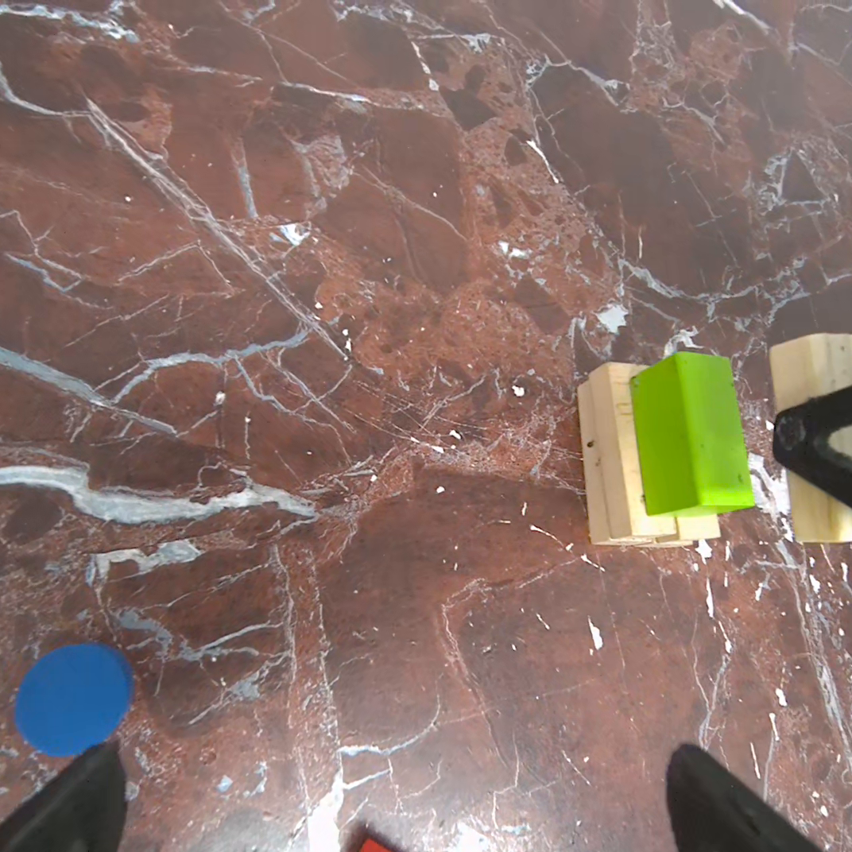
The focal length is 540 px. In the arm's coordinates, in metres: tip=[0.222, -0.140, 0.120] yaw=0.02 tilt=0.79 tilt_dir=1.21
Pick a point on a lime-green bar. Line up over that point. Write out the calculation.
Lime-green bar: at (692, 451)
Spot straight below the gripper: (286, 701)
Error right in the image ≈ 0.146 m
Error up in the image ≈ 0.086 m
Image right, in the arm's axes = (cos(yaw), sin(yaw)) = (cos(0.02), sin(0.02)) = (1.000, 0.020)
Image up, in the arm's axes = (-sin(yaw), cos(yaw)) = (-0.020, 1.000)
Move = error right · image right + error up · image up = 0.146 · (1.000, 0.020) + 0.086 · (-0.020, 1.000) = (0.144, 0.089) m
Goal = tip + move = (0.222, -0.140) + (0.144, 0.089) = (0.366, -0.051) m
Length of the move = √(0.144² + 0.089²) = 0.169 m
Lined up already (within 0.02 m)? 0.169 ≥ 0.02, so no
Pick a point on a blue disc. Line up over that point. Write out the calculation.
Blue disc: at (78, 683)
Spot straight below the gripper: (286, 701)
Error right in the image ≈ -0.067 m
Error up in the image ≈ 0.009 m
Image right, in the arm's axes = (cos(yaw), sin(yaw)) = (cos(0.02), sin(0.02)) = (1.000, 0.020)
Image up, in the arm's axes = (-sin(yaw), cos(yaw)) = (-0.020, 1.000)
Move = error right · image right + error up · image up = -0.067 · (1.000, 0.020) + 0.009 · (-0.020, 1.000) = (-0.067, 0.008) m
Goal = tip + move = (0.222, -0.140) + (-0.067, 0.008) = (0.155, -0.132) m
Length of the move = √((-0.067)² + 0.008²) = 0.067 m
Lined up already (within 0.02 m)? 0.067 ≥ 0.02, so no
